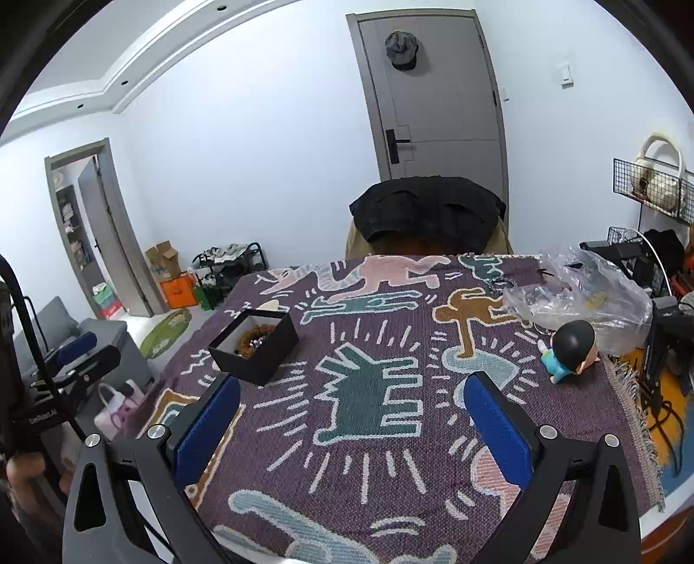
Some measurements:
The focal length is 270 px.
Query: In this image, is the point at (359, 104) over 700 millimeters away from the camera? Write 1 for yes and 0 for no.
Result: 1
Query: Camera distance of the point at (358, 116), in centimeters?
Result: Roughly 143.9 centimeters
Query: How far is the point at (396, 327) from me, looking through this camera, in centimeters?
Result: Roughly 44.4 centimeters
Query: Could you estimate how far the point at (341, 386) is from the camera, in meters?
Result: Roughly 0.356 meters
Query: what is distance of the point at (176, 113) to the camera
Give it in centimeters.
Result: Roughly 146.8 centimeters
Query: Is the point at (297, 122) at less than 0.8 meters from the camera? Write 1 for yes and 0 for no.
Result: 0
